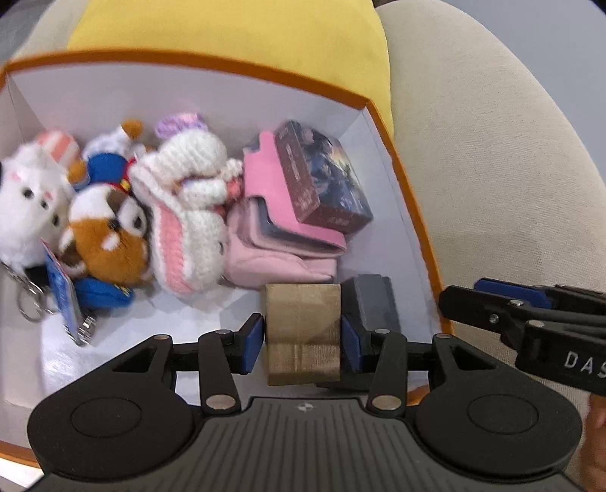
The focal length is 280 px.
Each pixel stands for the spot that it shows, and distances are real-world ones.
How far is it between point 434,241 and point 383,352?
254 mm

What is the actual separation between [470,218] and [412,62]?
0.250 meters

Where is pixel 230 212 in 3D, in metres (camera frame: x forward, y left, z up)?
(0.190, 0.054, 0.028)

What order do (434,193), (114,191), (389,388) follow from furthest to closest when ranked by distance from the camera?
1. (434,193)
2. (114,191)
3. (389,388)

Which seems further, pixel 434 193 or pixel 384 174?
pixel 434 193

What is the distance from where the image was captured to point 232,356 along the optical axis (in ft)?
0.307

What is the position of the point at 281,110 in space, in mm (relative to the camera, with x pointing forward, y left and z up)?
(191, 20, 106)

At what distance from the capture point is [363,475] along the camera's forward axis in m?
0.039

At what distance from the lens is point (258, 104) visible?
7.12 inches

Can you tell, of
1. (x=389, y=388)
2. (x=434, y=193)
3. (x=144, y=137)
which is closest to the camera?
(x=389, y=388)

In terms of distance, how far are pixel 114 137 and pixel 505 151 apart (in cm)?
37.1

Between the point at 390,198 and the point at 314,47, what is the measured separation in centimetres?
19.8

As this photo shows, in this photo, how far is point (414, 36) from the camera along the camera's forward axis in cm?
32.3

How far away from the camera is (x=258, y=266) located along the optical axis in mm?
187

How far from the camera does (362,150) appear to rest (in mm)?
210

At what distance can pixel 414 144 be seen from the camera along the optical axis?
12.86 inches

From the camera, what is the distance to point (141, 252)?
148 mm

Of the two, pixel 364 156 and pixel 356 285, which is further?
pixel 364 156

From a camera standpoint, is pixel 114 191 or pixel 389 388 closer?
pixel 389 388

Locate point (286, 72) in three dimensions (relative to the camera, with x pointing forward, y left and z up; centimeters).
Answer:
(15.9, 1.5, 12.0)

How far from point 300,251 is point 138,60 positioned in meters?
0.173

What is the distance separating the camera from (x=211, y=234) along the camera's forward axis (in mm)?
163

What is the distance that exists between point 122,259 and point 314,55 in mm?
268
